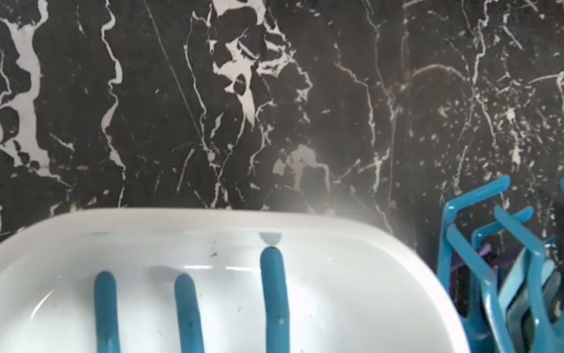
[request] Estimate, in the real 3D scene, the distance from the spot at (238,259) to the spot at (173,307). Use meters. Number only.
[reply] 0.03
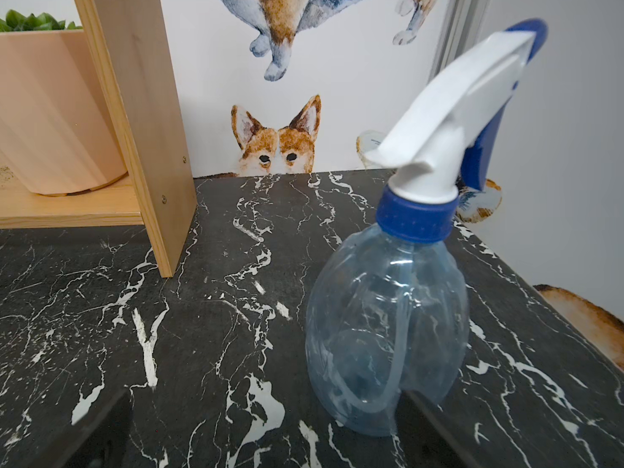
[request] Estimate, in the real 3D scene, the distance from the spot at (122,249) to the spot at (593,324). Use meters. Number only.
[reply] 0.52
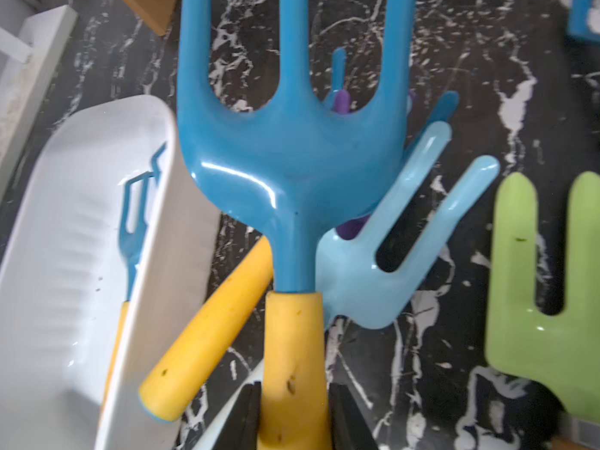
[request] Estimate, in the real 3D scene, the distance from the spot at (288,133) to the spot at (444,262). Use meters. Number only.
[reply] 0.11
